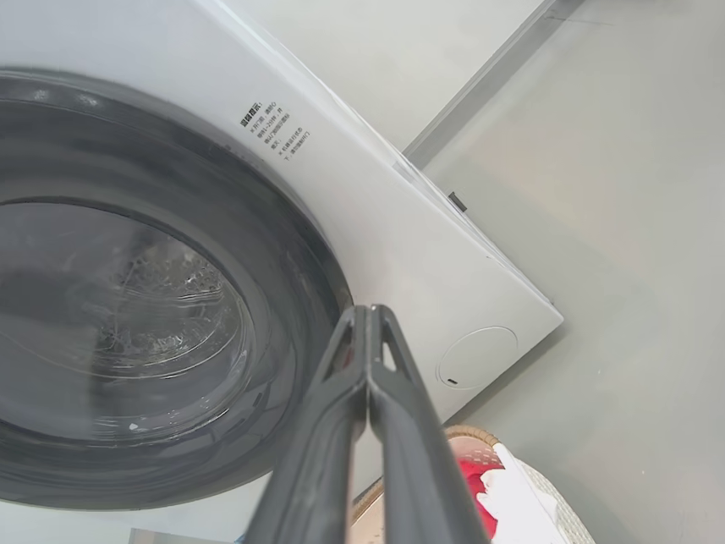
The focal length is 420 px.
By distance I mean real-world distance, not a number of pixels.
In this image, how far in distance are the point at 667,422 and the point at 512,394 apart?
20.3cm

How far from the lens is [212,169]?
0.337 meters

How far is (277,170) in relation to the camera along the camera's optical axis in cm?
37.5

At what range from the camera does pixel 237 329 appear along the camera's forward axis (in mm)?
460

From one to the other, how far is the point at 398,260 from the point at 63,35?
319 mm

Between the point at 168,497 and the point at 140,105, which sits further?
the point at 168,497

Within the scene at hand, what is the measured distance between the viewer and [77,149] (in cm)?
31.8

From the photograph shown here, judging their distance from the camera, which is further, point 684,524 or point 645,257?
point 645,257

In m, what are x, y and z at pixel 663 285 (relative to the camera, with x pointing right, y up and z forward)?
(0.382, -0.016, 0.503)

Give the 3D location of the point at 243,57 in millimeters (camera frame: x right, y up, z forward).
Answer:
(-90, 162, 332)

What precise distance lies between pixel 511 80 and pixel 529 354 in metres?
0.757

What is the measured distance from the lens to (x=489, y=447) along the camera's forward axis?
0.424m

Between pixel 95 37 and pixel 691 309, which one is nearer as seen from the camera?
pixel 95 37

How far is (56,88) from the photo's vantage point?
0.975ft

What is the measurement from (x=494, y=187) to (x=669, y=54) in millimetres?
360

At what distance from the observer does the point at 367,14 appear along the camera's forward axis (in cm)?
88.3

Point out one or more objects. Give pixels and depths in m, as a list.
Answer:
- laundry basket (569, 538): 0.327 m

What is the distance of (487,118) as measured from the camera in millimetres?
1043
